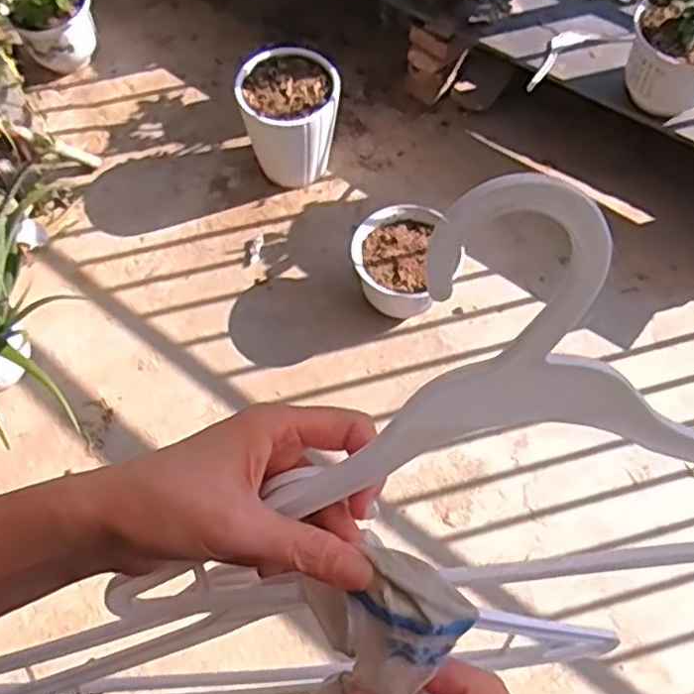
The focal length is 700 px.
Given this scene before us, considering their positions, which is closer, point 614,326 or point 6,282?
point 6,282

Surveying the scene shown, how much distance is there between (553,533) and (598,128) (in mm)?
1083

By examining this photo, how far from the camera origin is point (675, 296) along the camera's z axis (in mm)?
1666

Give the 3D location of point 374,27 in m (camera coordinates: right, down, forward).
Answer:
(0.077, -0.926, 2.049)

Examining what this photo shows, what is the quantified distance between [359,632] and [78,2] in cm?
205.3

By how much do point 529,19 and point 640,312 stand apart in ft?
2.477

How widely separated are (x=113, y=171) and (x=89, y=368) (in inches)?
22.18

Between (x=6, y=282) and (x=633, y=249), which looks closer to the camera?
(x=6, y=282)

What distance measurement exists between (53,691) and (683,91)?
61.85 inches

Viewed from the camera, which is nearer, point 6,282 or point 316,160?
point 6,282

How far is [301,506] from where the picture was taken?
31.4 cm

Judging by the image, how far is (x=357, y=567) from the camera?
0.971 ft

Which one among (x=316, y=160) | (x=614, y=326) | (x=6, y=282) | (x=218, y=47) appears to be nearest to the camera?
(x=6, y=282)

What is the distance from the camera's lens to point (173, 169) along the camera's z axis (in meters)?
1.913

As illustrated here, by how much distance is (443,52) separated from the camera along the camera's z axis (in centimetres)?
184.7

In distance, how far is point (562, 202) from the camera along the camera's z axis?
24.3cm

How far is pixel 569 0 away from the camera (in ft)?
5.691

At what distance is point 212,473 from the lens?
0.300 metres

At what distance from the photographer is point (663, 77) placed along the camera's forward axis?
1.456 m

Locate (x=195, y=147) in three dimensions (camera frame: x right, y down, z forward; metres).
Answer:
(-0.419, -0.551, 1.927)

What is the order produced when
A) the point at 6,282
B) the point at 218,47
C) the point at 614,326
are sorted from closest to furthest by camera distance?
the point at 6,282
the point at 614,326
the point at 218,47

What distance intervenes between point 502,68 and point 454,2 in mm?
248

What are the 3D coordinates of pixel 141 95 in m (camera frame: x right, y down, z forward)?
(-0.597, -0.727, 2.013)
